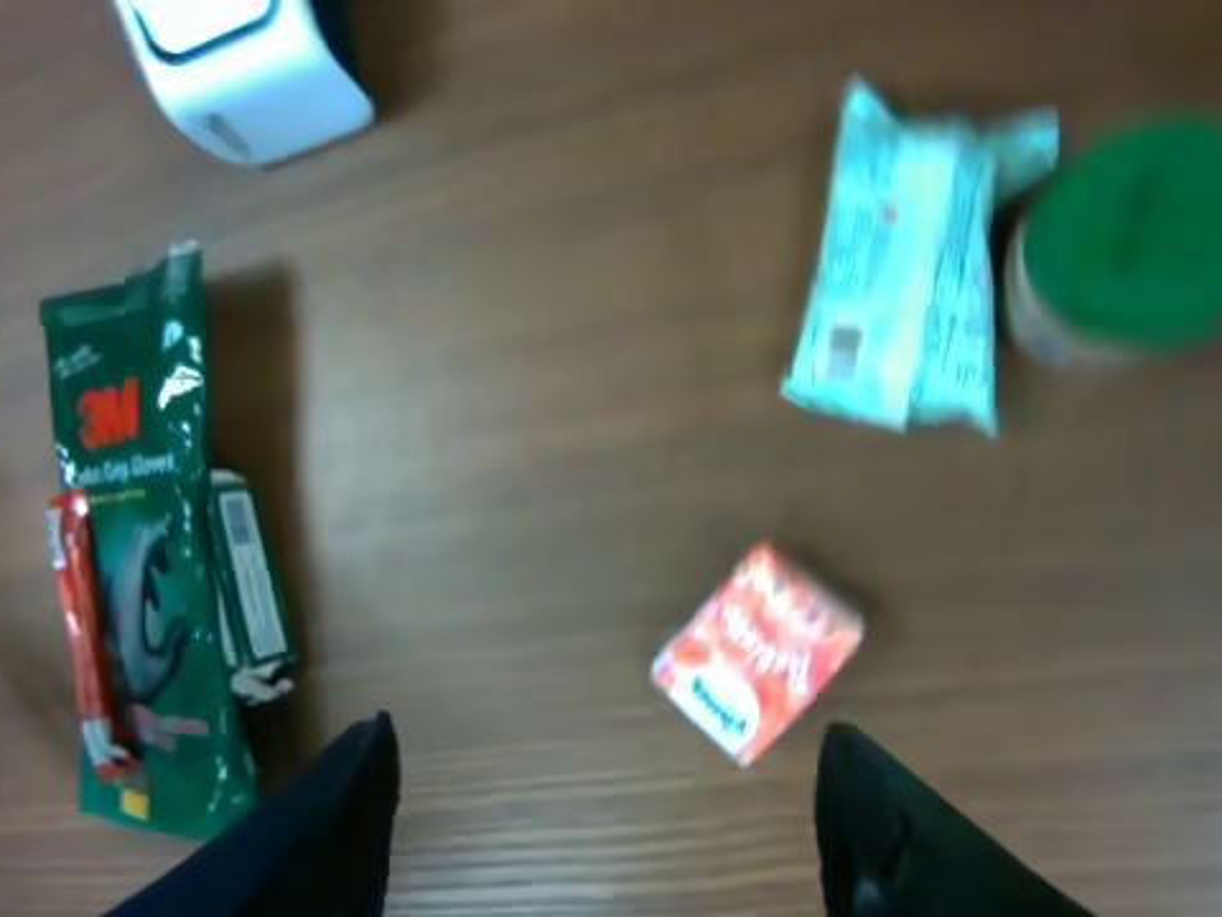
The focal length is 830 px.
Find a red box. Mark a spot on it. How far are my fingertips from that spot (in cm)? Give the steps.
Where the fingertips would meet: pixel (603, 760), depth ≈ 9.5 cm
Red box: pixel (759, 648), depth ≈ 32.7 cm
Forward = object depth - fingertip depth = 32.7 - 9.5 = 23.2 cm
Right of the fingertips ≈ 6.1 cm
Down from the fingertips ≈ 4.1 cm
Total distance = √(forward² + right² + down²) = √(23.2² + 6.1² + 4.1²) = 24.3 cm
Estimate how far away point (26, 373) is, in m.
0.475
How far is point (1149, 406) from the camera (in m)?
0.313
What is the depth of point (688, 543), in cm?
36.2
